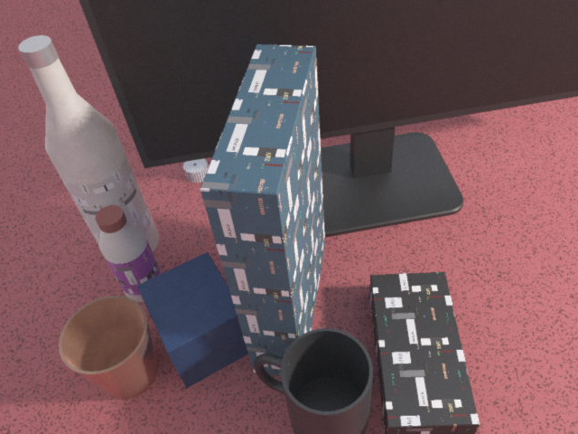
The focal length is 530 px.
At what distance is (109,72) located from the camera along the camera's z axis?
1.882 feet

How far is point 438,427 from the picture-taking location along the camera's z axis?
0.502m

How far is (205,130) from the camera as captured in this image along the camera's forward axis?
2.130 feet

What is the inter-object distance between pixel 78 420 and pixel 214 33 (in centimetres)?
43.4

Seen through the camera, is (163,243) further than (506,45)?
Yes

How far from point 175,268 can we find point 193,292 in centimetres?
4.0

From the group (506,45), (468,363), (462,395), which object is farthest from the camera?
(506,45)

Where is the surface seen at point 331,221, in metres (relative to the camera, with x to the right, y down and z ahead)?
(0.058, 0.007, 0.716)

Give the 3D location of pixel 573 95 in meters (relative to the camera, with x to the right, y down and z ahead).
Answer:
(0.379, -0.162, 0.702)

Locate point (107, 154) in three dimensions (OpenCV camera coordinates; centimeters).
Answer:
(-19.8, -6.8, 58.5)

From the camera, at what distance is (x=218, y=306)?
555 millimetres

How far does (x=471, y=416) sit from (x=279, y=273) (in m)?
0.240

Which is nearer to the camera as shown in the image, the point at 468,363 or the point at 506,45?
the point at 468,363

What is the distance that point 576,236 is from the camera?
679 millimetres

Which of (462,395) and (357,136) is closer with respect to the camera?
(462,395)

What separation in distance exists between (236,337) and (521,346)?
12.41 inches

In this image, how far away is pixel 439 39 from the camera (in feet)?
1.988

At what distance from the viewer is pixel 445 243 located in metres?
0.689

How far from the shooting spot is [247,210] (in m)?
0.383

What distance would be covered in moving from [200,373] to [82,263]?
248mm

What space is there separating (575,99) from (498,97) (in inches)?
10.50

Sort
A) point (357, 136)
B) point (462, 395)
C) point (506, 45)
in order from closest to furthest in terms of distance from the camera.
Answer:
point (462, 395), point (506, 45), point (357, 136)

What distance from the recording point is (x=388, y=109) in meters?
0.670
